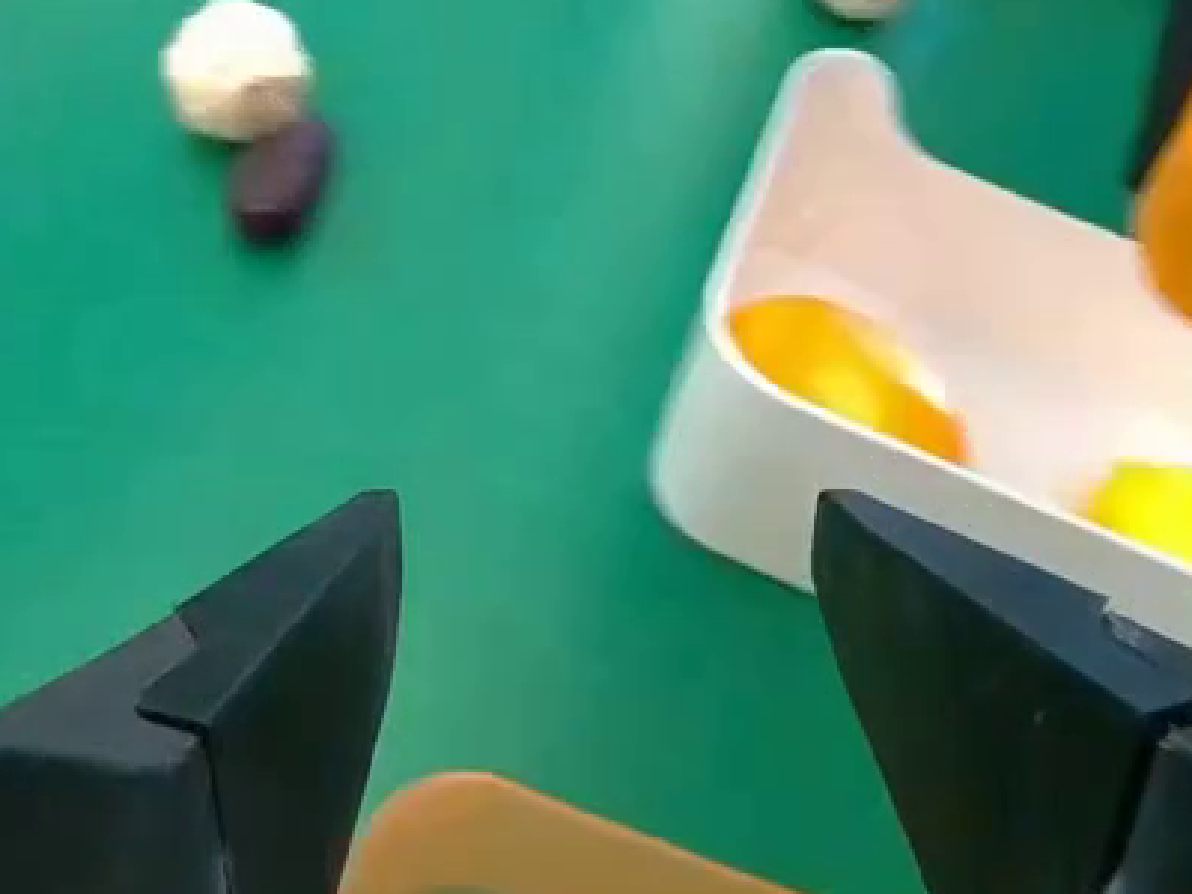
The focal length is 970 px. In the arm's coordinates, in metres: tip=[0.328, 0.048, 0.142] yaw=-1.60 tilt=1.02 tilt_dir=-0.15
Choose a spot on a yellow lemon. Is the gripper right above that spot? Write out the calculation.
Yellow lemon: pixel (1175, 508)
Where the gripper would land: (448, 843)
Gap right in the image ~ 0.186 m
Gap up in the image ~ 0.079 m
Image right, in the arm's axes = (cos(yaw), sin(yaw)) = (cos(-1.60), sin(-1.60)) = (-0.029, -1.000)
Image up, in the arm's axes = (-sin(yaw), cos(yaw)) = (1.000, -0.029)
Move = gap right * image right + gap up * image up = 0.186 * (-0.029, -1.000) + 0.079 * (1.000, -0.029) = (0.074, -0.188) m
Target = tip + move = (0.328, 0.048) + (0.074, -0.188) = (0.402, -0.140) m
Length of the move = sqrt(0.074**2 + (-0.188)**2) = 0.202 m
Lined up (within 0.02 m)? 0.202 >= 0.02, so no
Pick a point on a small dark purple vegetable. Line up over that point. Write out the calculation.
Small dark purple vegetable: pixel (281, 174)
Where the gripper would land: (448, 843)
Gap right in the image ~ -0.065 m
Gap up in the image ~ 0.183 m
Image right, in the arm's axes = (cos(yaw), sin(yaw)) = (cos(-1.60), sin(-1.60)) = (-0.029, -1.000)
Image up, in the arm's axes = (-sin(yaw), cos(yaw)) = (1.000, -0.029)
Move = gap right * image right + gap up * image up = -0.065 * (-0.029, -1.000) + 0.183 * (1.000, -0.029) = (0.185, 0.060) m
Target = tip + move = (0.328, 0.048) + (0.185, 0.060) = (0.513, 0.108) m
Length of the move = sqrt(0.185**2 + 0.060**2) = 0.194 m
Lined up before the move (within 0.02 m)? 0.194 >= 0.02, so no
